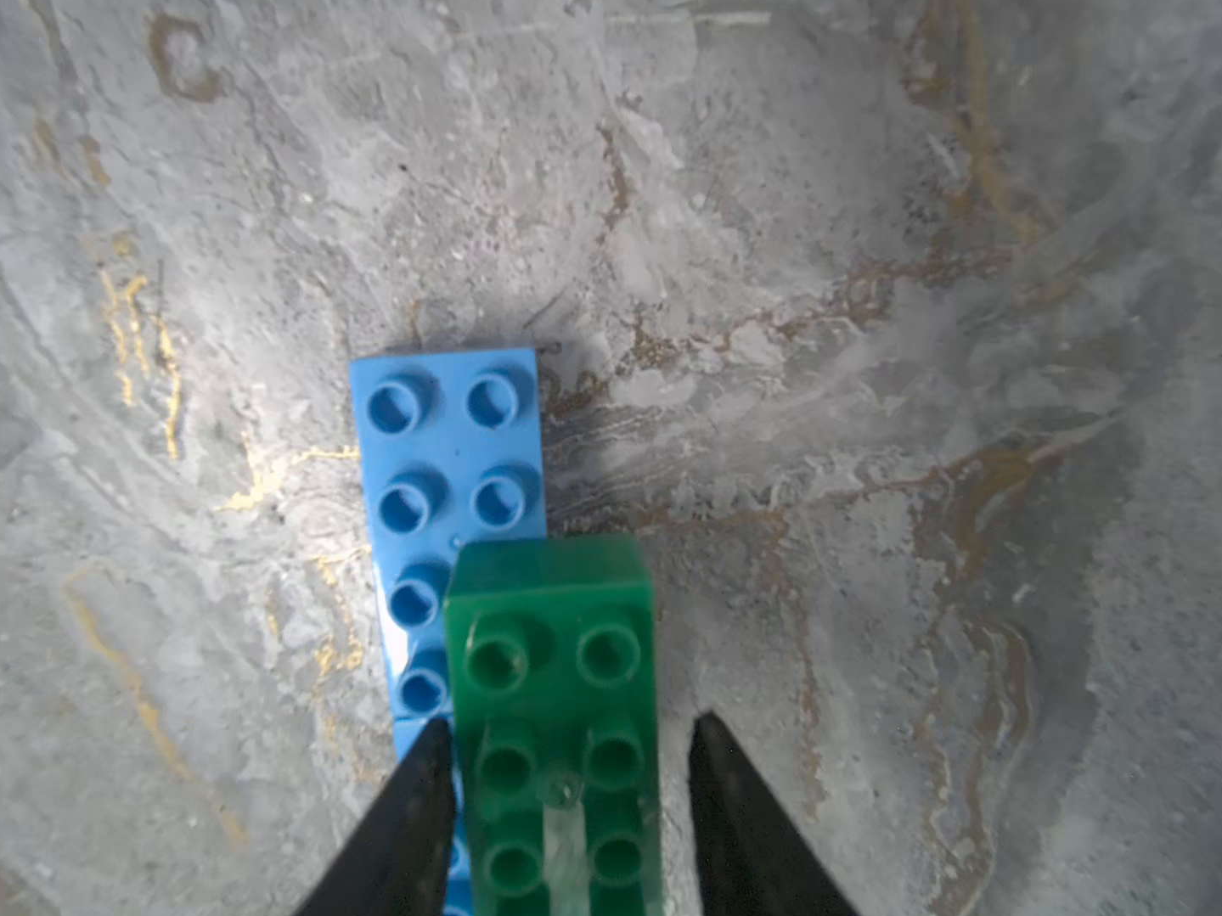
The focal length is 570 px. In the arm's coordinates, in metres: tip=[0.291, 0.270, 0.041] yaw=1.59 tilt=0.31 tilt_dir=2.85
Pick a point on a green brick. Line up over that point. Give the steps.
Green brick: pixel (549, 605)
Going straight down, the gripper lands at: (582, 753)
Gap right in the picture ~ -0.006 m
Gap up in the picture ~ 0.028 m
Picture right, in the arm's axes = (cos(yaw), sin(yaw)) = (cos(1.59), sin(1.59)) = (-0.019, 1.000)
Picture up, in the arm's axes = (-sin(yaw), cos(yaw)) = (-1.000, -0.019)
Move = gap right * picture right + gap up * picture up = -0.006 * (-0.019, 1.000) + 0.028 * (-1.000, -0.019) = (-0.028, -0.007) m
Goal = tip + move = (0.291, 0.270) + (-0.028, -0.007) = (0.263, 0.263) m
Distance to move = sqrt((-0.028)**2 + (-0.007)**2) = 0.029 m
Already lined up (within 0.02 m)? 0.029 >= 0.02, so no
